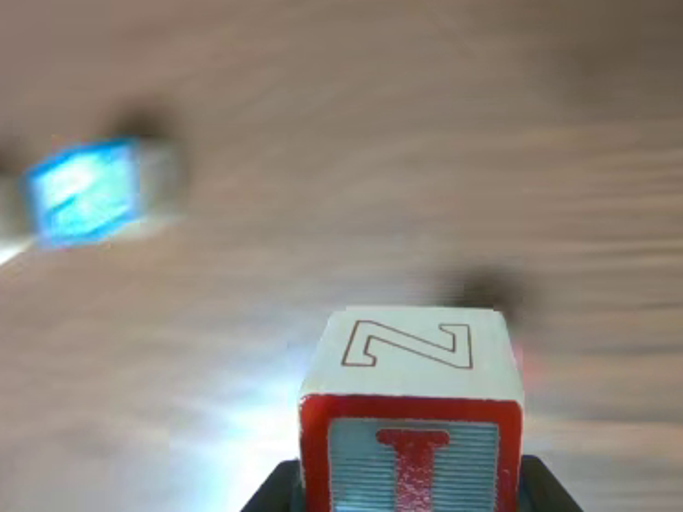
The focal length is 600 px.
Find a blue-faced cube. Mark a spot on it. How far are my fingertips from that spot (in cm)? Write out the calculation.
Where the fingertips would meet: pixel (398, 505), depth ≈ 9.5 cm
Blue-faced cube: pixel (104, 188), depth ≈ 21.3 cm
Forward = object depth - fingertip depth = 21.3 - 9.5 = 11.8 cm
Right of the fingertips ≈ -10.6 cm
Down from the fingertips ≈ -7.0 cm
Total distance = √(forward² + right² + down²) = √(11.8² + (-10.6)² + (-7.0)²) = 17.3 cm
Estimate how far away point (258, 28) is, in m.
0.23
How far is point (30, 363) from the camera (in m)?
0.26
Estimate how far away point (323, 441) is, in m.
0.08
